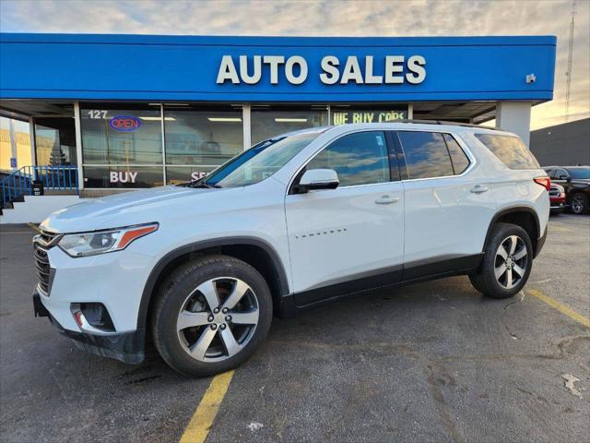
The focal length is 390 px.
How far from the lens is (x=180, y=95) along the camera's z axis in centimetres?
1124

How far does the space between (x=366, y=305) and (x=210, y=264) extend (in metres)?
2.12

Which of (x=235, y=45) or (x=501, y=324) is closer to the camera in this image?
(x=501, y=324)

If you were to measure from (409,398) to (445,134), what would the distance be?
2.62 meters

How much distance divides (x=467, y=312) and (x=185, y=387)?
111 inches

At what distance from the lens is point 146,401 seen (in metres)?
2.49

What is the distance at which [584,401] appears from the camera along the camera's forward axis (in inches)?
97.0

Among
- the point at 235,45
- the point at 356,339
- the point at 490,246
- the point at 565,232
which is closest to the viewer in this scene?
the point at 356,339

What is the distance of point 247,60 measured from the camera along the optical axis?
1114 centimetres

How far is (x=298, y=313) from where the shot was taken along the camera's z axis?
303cm

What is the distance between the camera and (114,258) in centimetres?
234

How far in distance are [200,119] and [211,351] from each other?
423 inches

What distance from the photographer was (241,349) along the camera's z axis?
110 inches

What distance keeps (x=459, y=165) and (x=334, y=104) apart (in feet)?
29.2

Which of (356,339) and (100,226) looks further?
(356,339)

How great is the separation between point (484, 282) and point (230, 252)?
2793 mm

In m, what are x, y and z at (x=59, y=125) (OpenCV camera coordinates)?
(-8.65, -3.54, 14.15)

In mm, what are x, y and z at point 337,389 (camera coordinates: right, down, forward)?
(289, 1135, 2598)

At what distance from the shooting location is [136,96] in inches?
440

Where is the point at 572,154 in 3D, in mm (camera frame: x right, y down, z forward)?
(25891, -6226, 35875)

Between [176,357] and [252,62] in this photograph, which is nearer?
[176,357]

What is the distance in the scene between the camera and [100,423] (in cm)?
229

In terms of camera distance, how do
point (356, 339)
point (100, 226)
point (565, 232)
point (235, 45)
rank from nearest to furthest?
point (100, 226) < point (356, 339) < point (565, 232) < point (235, 45)
